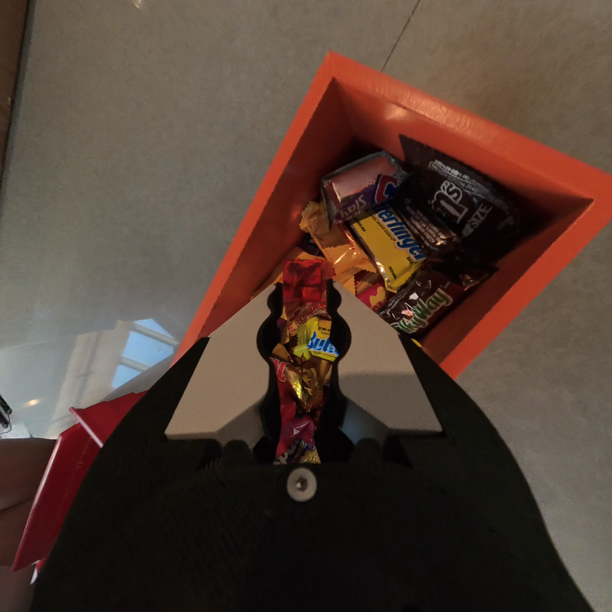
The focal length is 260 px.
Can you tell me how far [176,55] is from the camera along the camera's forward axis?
0.260 metres

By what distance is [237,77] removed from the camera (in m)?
0.238

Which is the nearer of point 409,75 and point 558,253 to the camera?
point 558,253

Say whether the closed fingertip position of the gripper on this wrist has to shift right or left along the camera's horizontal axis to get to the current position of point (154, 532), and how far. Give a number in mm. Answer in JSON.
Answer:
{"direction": "left", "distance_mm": 24}

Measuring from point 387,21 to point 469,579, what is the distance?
0.296m

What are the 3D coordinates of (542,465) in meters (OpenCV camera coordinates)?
(0.169, 0.114, 0.184)

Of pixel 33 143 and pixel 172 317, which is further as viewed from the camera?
pixel 33 143

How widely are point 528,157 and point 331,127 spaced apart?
0.289ft

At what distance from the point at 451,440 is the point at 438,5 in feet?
0.897

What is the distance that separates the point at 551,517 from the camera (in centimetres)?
18.5

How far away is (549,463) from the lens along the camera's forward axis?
0.597 ft

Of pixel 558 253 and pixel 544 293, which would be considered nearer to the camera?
pixel 558 253

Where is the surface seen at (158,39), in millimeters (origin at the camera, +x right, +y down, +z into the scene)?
(-153, -276, 266)

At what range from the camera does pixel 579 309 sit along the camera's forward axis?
0.168 m

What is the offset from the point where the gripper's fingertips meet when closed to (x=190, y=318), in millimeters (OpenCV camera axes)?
(-129, 27, 136)

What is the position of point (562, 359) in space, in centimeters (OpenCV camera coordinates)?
(17.3, 3.6, 17.4)

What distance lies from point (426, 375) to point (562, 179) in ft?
0.274

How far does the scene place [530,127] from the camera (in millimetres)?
167

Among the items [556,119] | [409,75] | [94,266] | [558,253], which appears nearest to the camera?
[558,253]

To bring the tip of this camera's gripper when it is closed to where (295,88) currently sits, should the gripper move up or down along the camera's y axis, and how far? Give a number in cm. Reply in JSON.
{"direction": "up", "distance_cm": 17.3}

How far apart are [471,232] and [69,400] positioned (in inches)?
21.85

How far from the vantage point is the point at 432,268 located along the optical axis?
13.1 centimetres

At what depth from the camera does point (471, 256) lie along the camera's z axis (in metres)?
0.129

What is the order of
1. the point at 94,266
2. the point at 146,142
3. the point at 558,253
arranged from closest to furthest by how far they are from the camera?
the point at 558,253
the point at 146,142
the point at 94,266

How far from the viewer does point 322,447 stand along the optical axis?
171 mm

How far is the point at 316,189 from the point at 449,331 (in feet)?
0.372

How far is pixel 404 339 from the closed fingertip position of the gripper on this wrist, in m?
0.076
